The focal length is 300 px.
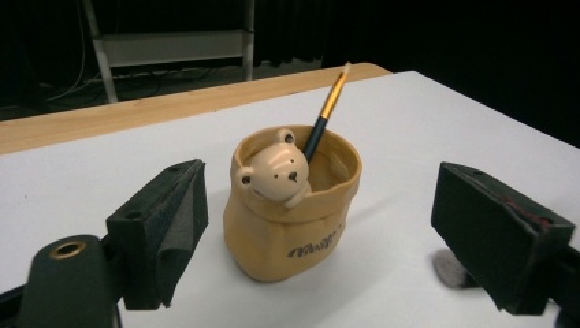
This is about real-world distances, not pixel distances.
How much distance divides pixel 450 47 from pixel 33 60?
1.67 m

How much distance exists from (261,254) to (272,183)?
6.3 cm

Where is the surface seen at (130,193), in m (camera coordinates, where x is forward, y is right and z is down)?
(0.240, -0.129, 0.024)

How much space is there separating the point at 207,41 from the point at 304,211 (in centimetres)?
160.4

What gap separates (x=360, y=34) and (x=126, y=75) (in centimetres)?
141.9

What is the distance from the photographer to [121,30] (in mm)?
1322

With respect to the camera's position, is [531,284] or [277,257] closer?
[531,284]

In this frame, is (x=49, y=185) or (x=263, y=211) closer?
(x=263, y=211)

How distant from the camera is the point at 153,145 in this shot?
290 mm

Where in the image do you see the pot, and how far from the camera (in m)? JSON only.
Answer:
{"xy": [294, 208], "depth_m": 0.153}

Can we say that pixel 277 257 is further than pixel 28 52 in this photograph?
No

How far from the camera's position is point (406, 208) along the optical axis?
26.7 centimetres

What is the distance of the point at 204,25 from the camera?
1.50m

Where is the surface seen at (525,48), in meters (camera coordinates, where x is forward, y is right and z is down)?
(0.855, 0.688, -0.336)

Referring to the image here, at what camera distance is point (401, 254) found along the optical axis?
0.742 feet

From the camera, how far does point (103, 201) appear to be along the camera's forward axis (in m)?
0.23

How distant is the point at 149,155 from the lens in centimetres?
27.9

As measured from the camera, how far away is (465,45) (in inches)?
40.24
